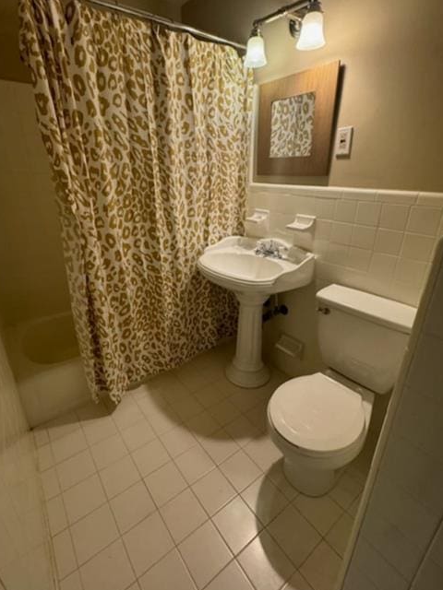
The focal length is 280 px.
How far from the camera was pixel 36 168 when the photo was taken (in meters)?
1.75

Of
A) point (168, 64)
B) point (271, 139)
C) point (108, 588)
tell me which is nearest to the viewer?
point (108, 588)

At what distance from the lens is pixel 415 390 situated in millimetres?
505

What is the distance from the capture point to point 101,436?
150cm

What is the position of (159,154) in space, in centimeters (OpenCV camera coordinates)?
(-32, -72, 138)

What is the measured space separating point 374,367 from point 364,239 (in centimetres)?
55

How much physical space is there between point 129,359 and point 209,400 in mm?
532

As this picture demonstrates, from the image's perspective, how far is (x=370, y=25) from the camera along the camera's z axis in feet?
3.49

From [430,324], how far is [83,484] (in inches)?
58.6

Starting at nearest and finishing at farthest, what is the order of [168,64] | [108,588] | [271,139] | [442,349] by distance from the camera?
1. [442,349]
2. [108,588]
3. [168,64]
4. [271,139]

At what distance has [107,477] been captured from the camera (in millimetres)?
1316

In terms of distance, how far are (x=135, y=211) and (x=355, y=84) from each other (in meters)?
1.13

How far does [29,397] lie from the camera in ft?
4.81

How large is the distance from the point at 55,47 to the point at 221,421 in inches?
73.2

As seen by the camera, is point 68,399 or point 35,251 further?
point 35,251

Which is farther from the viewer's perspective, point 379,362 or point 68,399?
point 68,399

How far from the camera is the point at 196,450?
145 centimetres

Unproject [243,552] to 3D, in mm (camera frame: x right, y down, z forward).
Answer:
(75, 948, 1105)

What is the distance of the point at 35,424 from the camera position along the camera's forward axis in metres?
1.51

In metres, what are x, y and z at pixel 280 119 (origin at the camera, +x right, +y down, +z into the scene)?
(0.31, -0.95, 1.47)

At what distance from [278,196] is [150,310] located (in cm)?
99

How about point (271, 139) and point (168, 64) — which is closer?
point (168, 64)

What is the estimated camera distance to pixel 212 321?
6.54 ft
